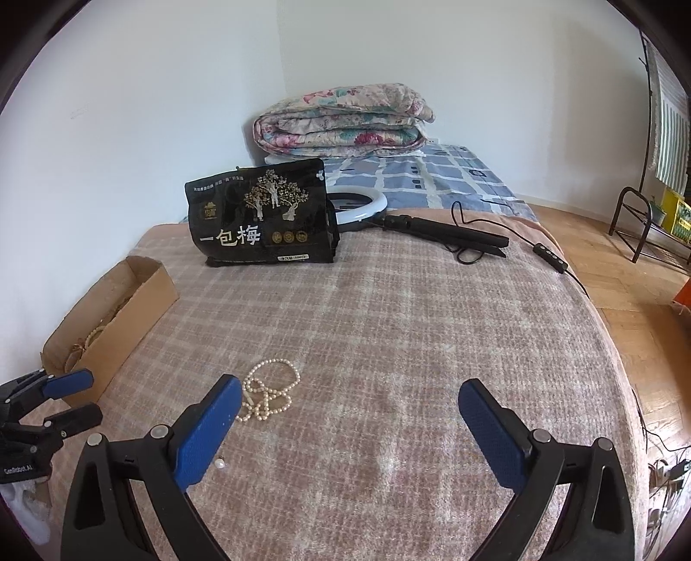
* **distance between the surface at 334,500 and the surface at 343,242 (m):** 0.36
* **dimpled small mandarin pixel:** No dimpled small mandarin in this image
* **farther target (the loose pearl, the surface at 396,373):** surface at 396,373
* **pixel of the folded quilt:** 341,121
